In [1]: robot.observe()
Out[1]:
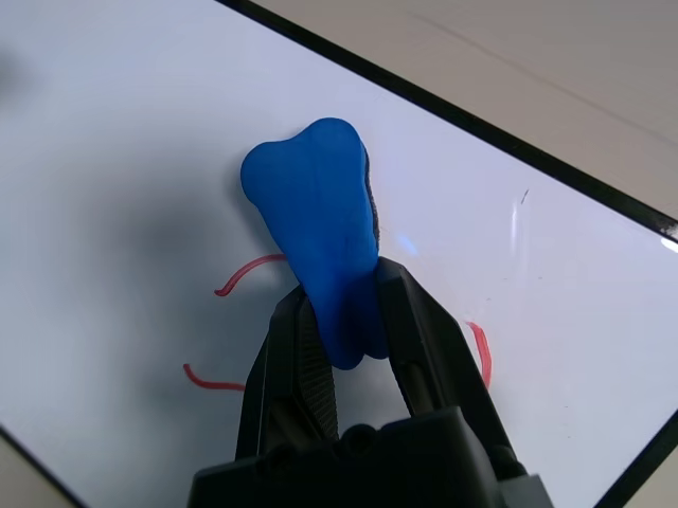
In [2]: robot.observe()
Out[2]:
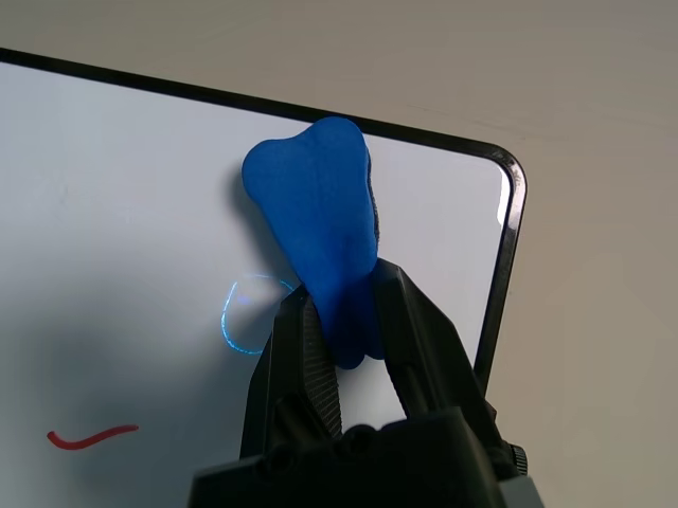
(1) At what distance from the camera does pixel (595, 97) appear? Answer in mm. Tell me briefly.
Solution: About 181 millimeters.
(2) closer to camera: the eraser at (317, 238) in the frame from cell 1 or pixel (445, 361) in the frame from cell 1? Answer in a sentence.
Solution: The closer one is pixel (445, 361) in the frame from cell 1.
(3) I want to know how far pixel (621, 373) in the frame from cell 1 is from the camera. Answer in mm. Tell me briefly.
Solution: Maybe 159 millimeters.
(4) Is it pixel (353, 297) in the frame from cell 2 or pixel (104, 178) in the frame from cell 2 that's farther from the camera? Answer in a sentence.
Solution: I think pixel (104, 178) in the frame from cell 2.
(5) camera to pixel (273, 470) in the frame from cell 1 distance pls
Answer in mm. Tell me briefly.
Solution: Roughly 69 millimeters.
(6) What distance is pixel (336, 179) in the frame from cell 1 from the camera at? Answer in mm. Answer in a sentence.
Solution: The camera is 128 millimeters from pixel (336, 179) in the frame from cell 1.
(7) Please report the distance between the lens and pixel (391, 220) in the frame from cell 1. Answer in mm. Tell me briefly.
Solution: Approximately 176 millimeters.
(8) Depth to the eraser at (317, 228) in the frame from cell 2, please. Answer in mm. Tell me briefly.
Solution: Approximately 134 millimeters.
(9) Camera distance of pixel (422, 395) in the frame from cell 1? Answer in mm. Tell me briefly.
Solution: 82 millimeters, roughly.
